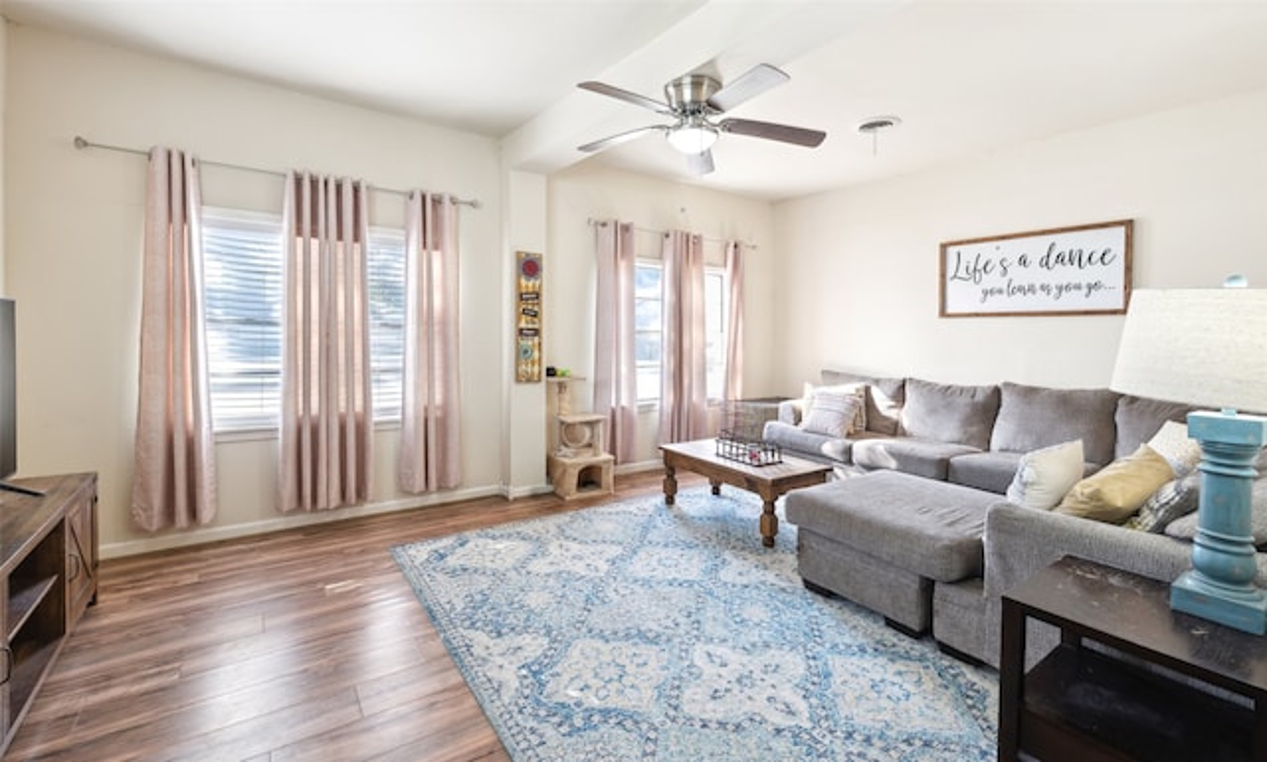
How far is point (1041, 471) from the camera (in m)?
2.12
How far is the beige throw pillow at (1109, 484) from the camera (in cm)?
189.9
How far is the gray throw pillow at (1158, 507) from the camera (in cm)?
174.3
